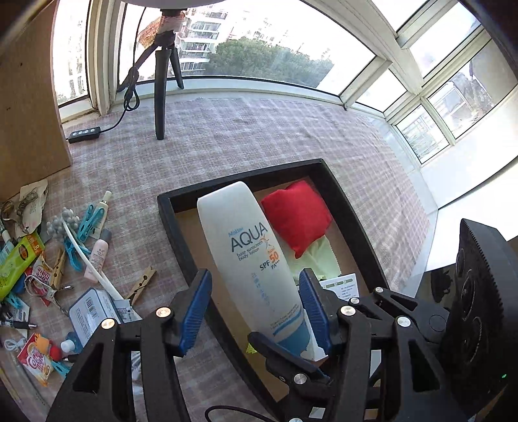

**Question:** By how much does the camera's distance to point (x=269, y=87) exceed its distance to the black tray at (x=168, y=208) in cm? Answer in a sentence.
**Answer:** The depth gap between the black tray at (x=168, y=208) and the farther point (x=269, y=87) is 26.7 centimeters.

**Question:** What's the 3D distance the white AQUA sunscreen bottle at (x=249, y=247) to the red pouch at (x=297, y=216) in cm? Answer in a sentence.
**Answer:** Between the white AQUA sunscreen bottle at (x=249, y=247) and the red pouch at (x=297, y=216), the distance is 17.5 centimeters.

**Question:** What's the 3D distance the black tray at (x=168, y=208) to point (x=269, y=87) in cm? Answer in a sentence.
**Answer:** Going straight from the black tray at (x=168, y=208) to point (x=269, y=87) covers 47.5 centimeters.

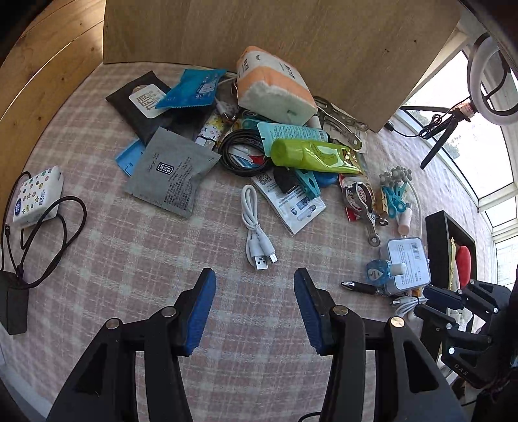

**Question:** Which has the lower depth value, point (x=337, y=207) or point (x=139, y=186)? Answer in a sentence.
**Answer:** The nearer to the camera, of point (x=337, y=207) and point (x=139, y=186), is point (x=139, y=186).

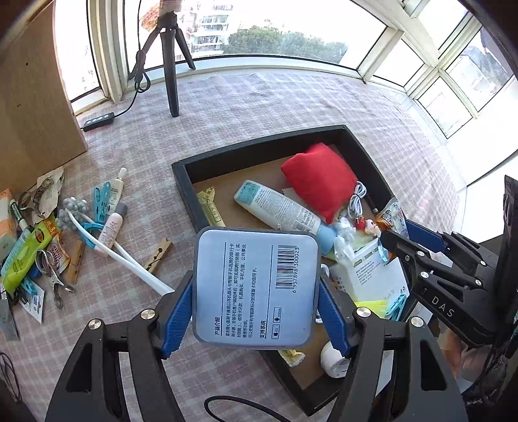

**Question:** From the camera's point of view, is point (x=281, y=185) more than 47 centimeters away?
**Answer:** no

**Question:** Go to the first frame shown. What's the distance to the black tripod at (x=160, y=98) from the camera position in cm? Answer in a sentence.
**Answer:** The range from the camera to the black tripod at (x=160, y=98) is 24.2 centimeters.

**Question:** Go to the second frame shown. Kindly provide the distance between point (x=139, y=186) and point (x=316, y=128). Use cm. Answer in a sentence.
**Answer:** A string stretched from point (x=139, y=186) to point (x=316, y=128) would measure 21.7 centimeters.

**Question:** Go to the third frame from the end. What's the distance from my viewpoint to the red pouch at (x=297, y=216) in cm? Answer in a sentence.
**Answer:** The camera is separated from the red pouch at (x=297, y=216) by 28.5 centimeters.

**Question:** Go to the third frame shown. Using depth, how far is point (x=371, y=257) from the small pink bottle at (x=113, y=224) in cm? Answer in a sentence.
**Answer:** The estimated distance from the small pink bottle at (x=113, y=224) to point (x=371, y=257) is 33.5 centimeters.

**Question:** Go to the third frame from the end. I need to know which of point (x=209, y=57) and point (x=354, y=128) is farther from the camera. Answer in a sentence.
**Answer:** Of point (x=209, y=57) and point (x=354, y=128), the camera is farther from point (x=354, y=128).

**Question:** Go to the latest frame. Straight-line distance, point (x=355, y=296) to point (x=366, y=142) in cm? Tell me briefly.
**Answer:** The distance from point (x=355, y=296) to point (x=366, y=142) is 36.6 centimeters.

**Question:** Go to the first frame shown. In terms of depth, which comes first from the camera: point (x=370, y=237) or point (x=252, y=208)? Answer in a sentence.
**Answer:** The nearer to the camera, of point (x=370, y=237) and point (x=252, y=208), is point (x=252, y=208).

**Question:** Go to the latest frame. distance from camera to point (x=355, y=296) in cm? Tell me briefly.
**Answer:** Point (x=355, y=296) is at a depth of 21.7 centimeters.

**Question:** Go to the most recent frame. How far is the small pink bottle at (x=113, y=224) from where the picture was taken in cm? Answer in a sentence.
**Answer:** The distance from the camera to the small pink bottle at (x=113, y=224) is 19.2 centimeters.

